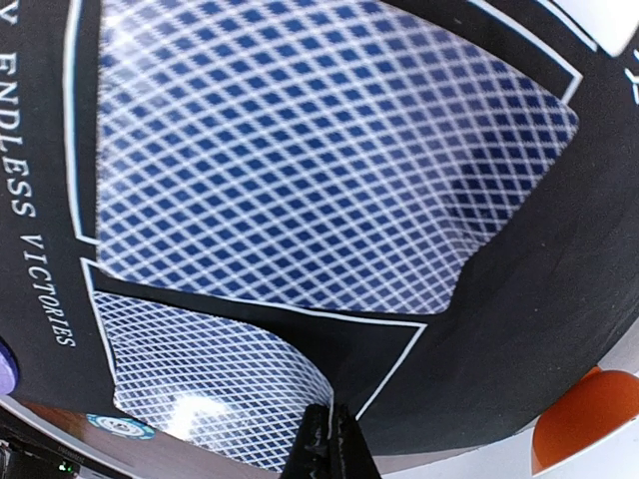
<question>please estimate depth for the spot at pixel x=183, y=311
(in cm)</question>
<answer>About 8.1 centimetres.</answer>
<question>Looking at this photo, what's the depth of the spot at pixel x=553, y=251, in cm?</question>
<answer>About 8.3 centimetres.</answer>
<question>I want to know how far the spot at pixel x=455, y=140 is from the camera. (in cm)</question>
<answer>About 5.9 centimetres.</answer>
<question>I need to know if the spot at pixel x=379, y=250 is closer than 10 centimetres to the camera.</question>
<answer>Yes.</answer>
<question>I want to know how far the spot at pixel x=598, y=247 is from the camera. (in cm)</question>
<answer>About 8.5 centimetres.</answer>
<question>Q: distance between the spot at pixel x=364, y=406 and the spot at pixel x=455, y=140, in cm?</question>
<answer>About 10.2 centimetres.</answer>
